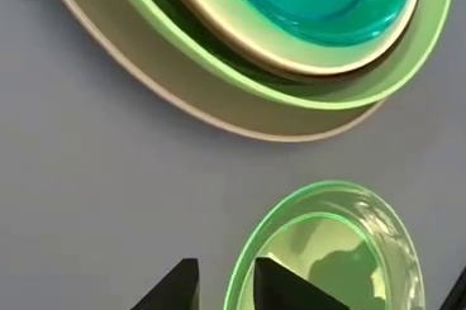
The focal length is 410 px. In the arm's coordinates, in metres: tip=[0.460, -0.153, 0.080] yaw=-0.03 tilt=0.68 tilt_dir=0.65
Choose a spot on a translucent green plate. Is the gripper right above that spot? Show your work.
Translucent green plate: pixel (332, 234)
Where the gripper would land: (113, 256)
Error right in the image ≈ 0.131 m
Error up in the image ≈ 0.007 m
Image right, in the arm's axes = (cos(yaw), sin(yaw)) = (cos(-0.03), sin(-0.03)) = (1.000, -0.030)
Image up, in the arm's axes = (-sin(yaw), cos(yaw)) = (0.030, 1.000)
Move = error right × image right + error up × image up = 0.131 × (1.000, -0.030) + 0.007 × (0.030, 1.000) = (0.131, 0.003) m
Goal = tip + move = (0.460, -0.153) + (0.131, 0.003) = (0.591, -0.150) m
Distance to move = √(0.131² + 0.003²) = 0.131 m
Lined up (within 0.02 m)? 0.131 ≥ 0.02, so no
